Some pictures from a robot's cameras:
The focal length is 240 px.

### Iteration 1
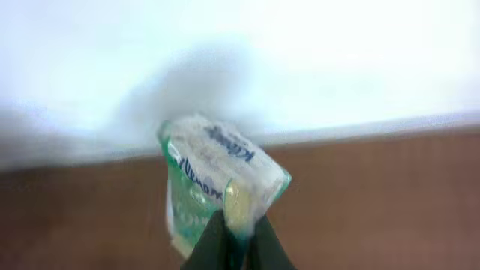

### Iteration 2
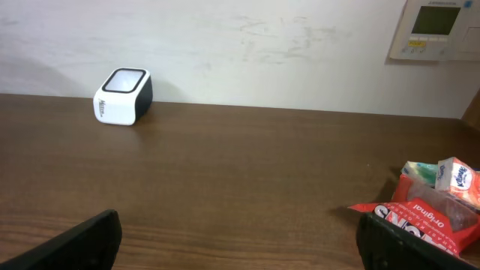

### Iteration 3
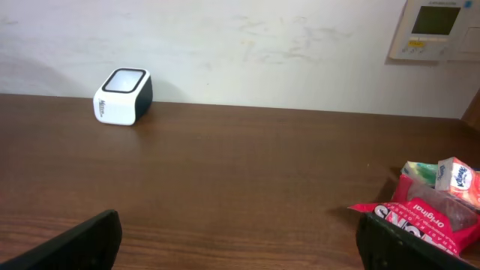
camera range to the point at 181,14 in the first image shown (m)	0.220
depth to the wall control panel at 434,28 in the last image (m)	0.533
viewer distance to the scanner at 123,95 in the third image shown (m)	0.502
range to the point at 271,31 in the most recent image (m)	0.562
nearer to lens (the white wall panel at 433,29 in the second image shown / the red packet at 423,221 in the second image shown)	red packet
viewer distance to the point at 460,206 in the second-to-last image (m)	0.292
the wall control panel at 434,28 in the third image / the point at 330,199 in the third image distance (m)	0.481
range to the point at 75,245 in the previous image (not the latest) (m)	0.069
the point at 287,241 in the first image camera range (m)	0.276
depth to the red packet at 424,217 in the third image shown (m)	0.262
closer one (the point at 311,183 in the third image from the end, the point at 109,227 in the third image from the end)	point at 311,183 in the third image from the end
